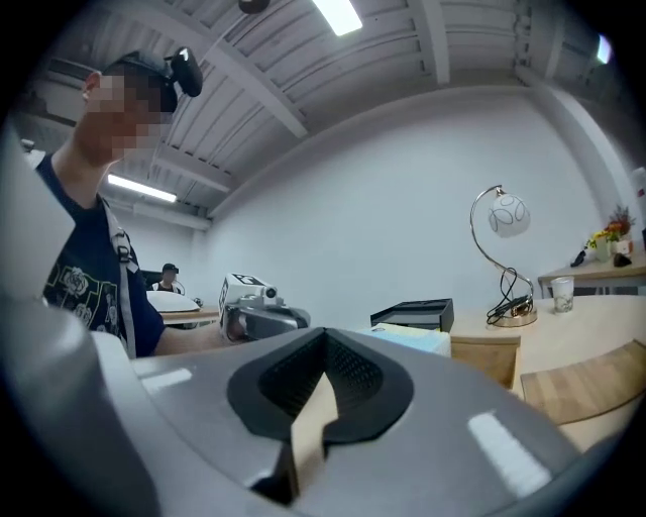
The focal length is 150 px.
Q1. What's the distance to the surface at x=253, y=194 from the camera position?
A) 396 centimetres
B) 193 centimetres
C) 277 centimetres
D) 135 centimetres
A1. B

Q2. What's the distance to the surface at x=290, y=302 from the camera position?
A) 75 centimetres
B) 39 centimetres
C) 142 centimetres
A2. C

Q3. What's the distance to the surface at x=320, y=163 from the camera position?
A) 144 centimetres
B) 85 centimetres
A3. A

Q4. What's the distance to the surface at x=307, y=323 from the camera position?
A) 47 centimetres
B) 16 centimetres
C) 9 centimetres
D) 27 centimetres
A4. B

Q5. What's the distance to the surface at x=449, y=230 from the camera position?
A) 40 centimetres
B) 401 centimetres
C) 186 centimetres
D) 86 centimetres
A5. D

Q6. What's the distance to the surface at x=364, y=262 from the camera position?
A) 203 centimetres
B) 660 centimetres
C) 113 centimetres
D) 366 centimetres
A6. C

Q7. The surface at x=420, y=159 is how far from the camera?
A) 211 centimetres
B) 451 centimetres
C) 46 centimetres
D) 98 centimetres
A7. D

